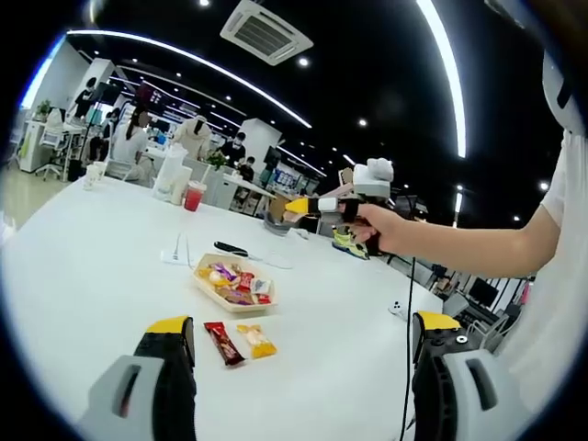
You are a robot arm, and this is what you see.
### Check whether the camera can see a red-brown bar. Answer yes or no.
Yes.

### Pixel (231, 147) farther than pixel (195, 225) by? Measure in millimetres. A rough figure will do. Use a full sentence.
Compared with pixel (195, 225), pixel (231, 147) is farther from the lens by 3034 millimetres.

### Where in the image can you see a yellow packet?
(256, 340)

